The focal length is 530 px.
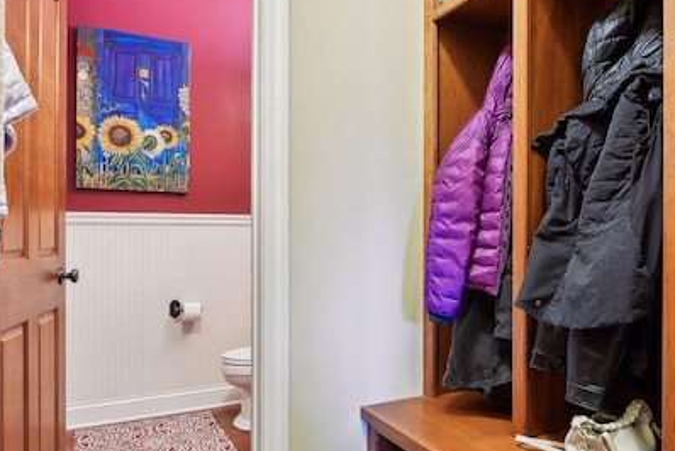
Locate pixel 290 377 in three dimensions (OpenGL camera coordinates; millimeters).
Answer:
(-134, -446, -1532)

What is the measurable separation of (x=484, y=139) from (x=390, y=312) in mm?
616

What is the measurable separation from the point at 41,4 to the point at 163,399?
6.71 ft

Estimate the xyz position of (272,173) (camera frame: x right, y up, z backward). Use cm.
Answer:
(-18, 14, -152)

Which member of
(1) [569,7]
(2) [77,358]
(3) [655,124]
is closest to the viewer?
(3) [655,124]

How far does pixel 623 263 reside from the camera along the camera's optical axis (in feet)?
3.41

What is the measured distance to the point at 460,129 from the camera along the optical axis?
1.75m

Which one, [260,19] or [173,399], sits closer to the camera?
[260,19]

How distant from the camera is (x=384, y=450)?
159 centimetres

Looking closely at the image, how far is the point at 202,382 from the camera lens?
3.06m

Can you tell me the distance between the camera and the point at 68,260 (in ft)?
9.25

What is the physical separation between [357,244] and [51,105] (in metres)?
1.11

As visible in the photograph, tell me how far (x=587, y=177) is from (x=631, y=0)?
43 centimetres

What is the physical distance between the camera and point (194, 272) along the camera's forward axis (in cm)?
308

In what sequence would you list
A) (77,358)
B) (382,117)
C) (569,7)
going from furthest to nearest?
(77,358) → (382,117) → (569,7)

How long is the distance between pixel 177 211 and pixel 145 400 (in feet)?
3.50

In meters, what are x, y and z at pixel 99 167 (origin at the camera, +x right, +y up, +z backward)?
(-1.26, 0.30, -2.93)

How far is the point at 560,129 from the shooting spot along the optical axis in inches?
50.1

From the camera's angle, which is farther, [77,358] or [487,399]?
[77,358]

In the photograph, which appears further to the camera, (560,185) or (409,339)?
(409,339)

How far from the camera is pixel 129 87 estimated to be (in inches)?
118

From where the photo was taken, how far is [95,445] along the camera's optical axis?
251 centimetres

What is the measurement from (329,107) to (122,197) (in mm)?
1793
